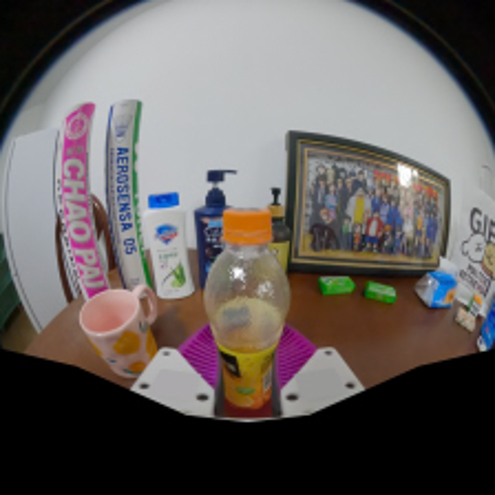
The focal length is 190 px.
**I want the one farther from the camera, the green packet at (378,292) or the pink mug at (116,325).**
the green packet

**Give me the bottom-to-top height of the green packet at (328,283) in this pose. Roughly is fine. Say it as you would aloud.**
three centimetres

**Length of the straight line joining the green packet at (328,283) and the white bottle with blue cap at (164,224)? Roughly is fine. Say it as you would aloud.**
thirty-five centimetres

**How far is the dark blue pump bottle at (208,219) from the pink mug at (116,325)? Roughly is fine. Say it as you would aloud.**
twenty-four centimetres

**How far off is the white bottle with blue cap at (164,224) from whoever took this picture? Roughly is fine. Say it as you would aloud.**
thirty-one centimetres

